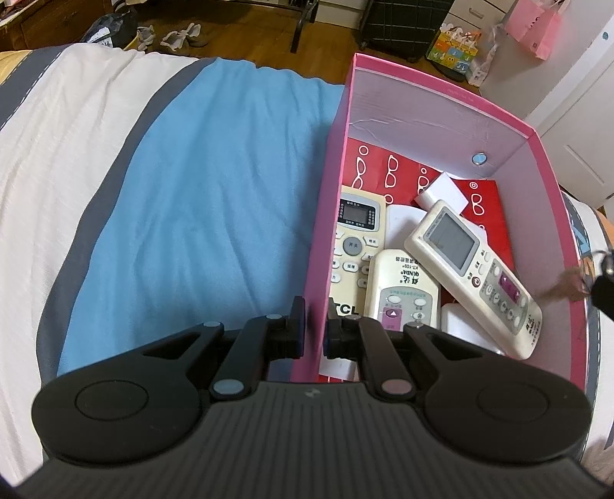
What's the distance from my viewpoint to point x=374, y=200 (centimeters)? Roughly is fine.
22 centimeters
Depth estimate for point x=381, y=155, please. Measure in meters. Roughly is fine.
0.24 meters
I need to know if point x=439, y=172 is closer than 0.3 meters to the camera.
yes
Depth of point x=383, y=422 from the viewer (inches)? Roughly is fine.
2 inches
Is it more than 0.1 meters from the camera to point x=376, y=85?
yes
